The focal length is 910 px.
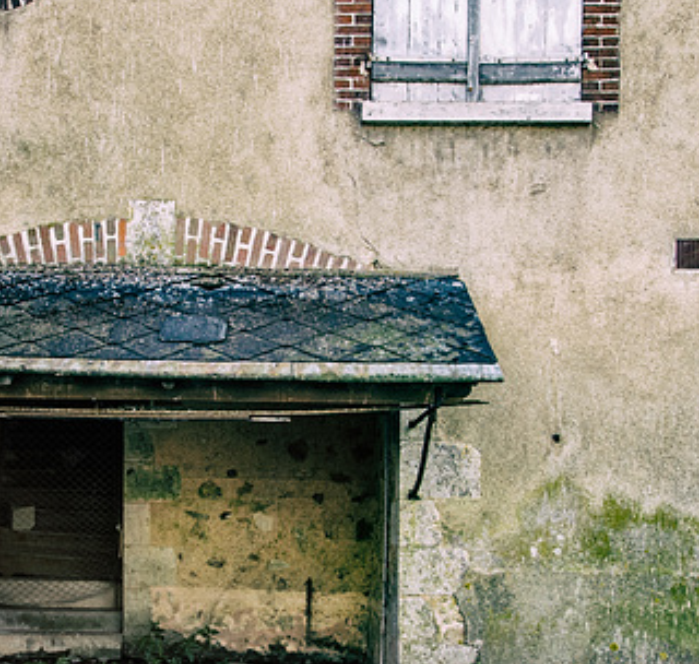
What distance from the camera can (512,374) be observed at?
17.5 ft

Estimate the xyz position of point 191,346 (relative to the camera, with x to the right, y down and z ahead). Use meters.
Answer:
(-0.79, 0.06, 4.61)

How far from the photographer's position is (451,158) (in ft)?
17.3

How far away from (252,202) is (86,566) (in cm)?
309

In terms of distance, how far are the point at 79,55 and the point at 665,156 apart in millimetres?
3493

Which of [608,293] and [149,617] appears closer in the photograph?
[608,293]

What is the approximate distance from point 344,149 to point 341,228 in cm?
46

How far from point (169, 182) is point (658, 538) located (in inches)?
139

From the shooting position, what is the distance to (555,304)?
17.4 ft

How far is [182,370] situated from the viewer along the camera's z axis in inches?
175

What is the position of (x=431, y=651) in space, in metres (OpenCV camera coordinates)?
(0.47, 1.81, 5.43)

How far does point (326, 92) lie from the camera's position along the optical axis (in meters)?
5.28

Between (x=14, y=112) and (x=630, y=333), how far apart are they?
12.6 feet

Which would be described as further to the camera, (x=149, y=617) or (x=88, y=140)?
(x=149, y=617)

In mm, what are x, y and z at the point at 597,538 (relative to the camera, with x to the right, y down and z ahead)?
(1439, 1181, 5388)

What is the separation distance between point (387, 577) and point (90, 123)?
3.29 meters

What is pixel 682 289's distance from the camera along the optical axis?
5.26 m

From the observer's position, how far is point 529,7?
520cm

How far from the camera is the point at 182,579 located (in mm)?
6410

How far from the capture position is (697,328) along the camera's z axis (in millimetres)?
5286
